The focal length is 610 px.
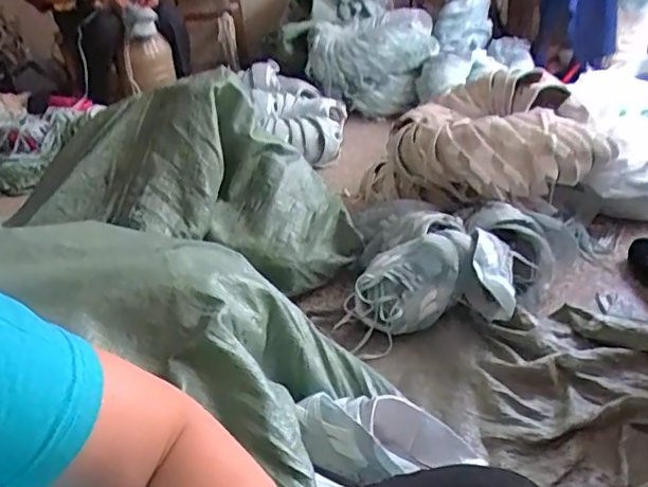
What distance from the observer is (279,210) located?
1.324 m

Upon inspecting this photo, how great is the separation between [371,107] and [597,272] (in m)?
1.200

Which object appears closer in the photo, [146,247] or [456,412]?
[146,247]

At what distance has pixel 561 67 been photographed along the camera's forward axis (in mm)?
2370

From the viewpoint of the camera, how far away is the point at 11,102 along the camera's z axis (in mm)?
2302

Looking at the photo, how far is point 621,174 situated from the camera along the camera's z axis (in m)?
1.378

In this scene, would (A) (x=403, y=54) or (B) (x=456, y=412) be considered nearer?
(B) (x=456, y=412)

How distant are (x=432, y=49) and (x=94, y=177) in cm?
158.1

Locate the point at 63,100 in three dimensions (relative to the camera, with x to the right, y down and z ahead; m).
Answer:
(-1.018, -0.560, 2.389)

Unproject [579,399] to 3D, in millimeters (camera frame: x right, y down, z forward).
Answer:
(415, 254, 995)

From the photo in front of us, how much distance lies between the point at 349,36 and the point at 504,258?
1.534 meters

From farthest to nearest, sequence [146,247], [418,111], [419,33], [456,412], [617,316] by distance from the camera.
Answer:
[419,33] > [418,111] > [617,316] > [456,412] > [146,247]

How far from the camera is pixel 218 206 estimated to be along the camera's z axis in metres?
1.300

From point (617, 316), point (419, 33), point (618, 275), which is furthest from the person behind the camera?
point (419, 33)

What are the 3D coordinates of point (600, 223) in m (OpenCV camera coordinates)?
(0.673, -0.048, 1.489)

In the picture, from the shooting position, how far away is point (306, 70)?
2.435m

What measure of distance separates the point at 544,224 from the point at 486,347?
331 mm

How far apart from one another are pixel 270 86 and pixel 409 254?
1.155m

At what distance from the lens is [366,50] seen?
2372 millimetres

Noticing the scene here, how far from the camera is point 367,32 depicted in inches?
96.90

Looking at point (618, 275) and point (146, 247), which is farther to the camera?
point (618, 275)

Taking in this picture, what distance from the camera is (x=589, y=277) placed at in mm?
1311

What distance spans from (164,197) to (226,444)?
3.125 feet
